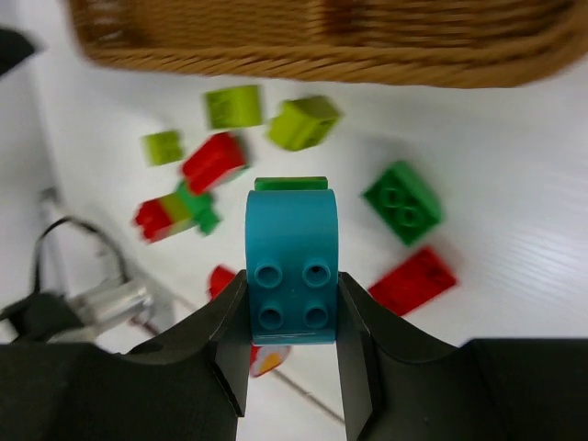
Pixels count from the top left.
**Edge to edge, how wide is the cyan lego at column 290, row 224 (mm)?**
31

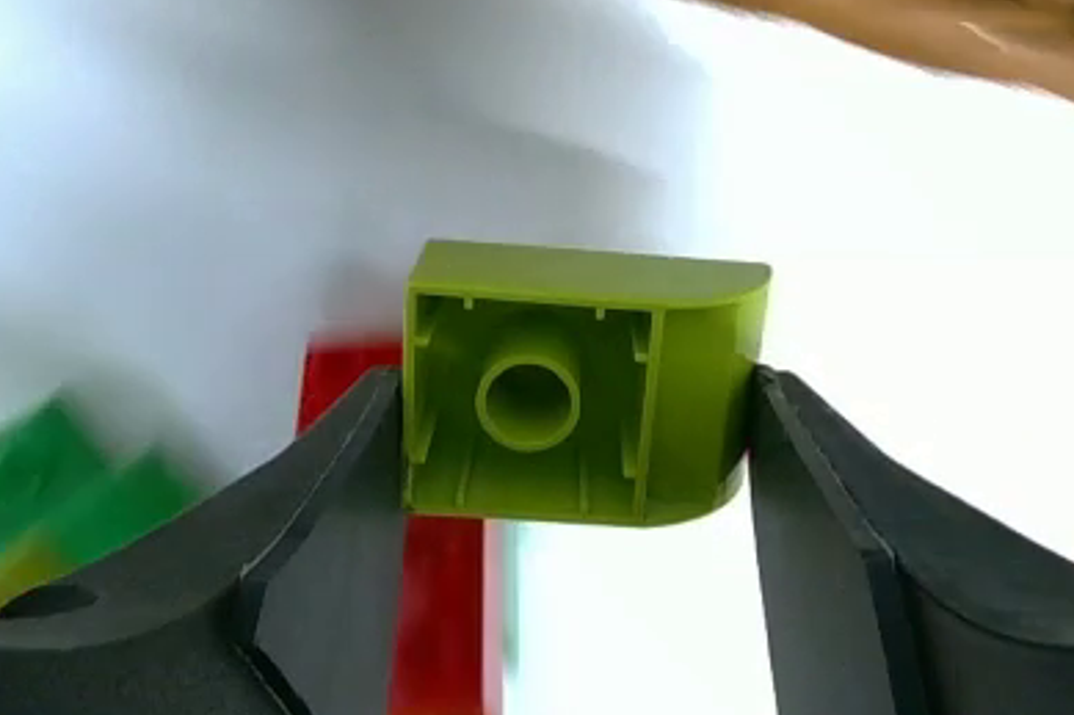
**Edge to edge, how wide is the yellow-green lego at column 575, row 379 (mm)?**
42

